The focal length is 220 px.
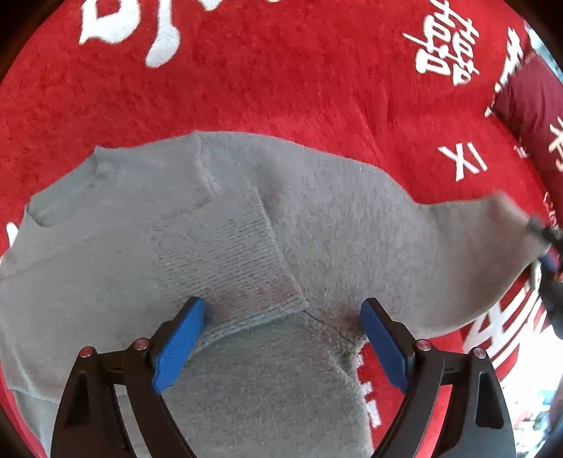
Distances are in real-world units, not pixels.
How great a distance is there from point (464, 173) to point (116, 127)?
387 millimetres

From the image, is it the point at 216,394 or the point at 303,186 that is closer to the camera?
the point at 216,394

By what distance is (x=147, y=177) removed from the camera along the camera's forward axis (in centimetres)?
15.4

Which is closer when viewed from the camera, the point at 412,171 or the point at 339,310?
the point at 339,310

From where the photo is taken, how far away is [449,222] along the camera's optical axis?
0.161 metres

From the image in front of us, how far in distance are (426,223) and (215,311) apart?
18.0 cm

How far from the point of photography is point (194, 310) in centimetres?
9.7

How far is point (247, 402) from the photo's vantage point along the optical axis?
0.324 ft

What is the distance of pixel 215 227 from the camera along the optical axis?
14.0cm

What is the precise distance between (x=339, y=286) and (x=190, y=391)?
115mm

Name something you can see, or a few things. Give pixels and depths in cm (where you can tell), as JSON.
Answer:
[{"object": "dark red pillow", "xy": [534, 105]}, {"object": "red blanket", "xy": [282, 87]}, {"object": "small grey knit sweater", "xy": [217, 246], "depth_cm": 13.5}]

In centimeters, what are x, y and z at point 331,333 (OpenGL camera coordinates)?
(2.9, -5.6, -11.8)

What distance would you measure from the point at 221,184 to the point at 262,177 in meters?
0.031

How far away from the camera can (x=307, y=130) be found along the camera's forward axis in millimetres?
180

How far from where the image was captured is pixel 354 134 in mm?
179

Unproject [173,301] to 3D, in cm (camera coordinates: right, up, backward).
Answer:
(-6.9, -3.8, -12.0)

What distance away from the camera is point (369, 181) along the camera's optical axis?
0.159 metres
